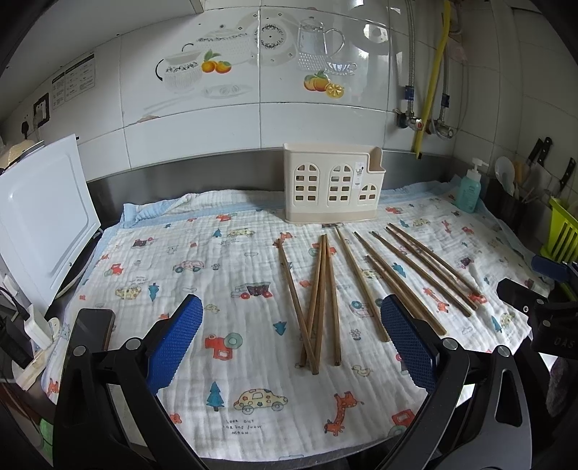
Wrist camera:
camera range to the point at (239, 344): 219 mm
lens-to-point at (127, 180) distance: 416 mm
camera range to the point at (444, 161): 584 mm
d_depth(the point at (216, 133), the point at (265, 405)): 277 mm
